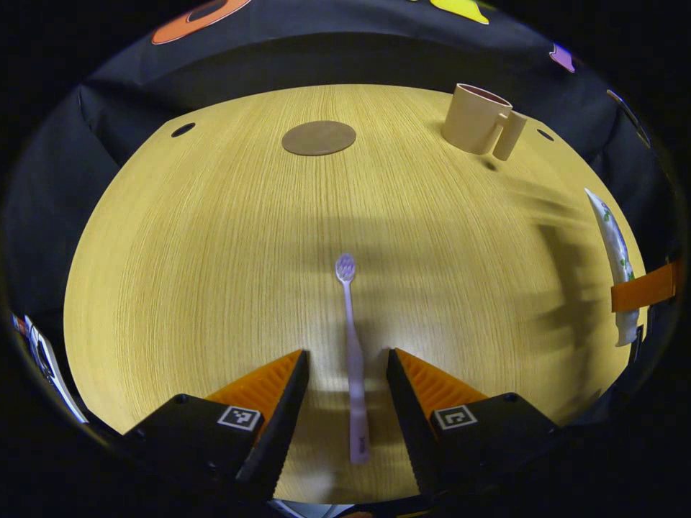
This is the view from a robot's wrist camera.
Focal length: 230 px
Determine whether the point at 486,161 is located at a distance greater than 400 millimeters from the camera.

Nope

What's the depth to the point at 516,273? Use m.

0.162 meters

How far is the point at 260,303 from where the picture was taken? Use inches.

6.1 inches

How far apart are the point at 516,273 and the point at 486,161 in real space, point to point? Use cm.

17.7 centimeters

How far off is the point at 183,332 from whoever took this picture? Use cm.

14.3 centimeters

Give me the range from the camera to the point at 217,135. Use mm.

268 millimeters

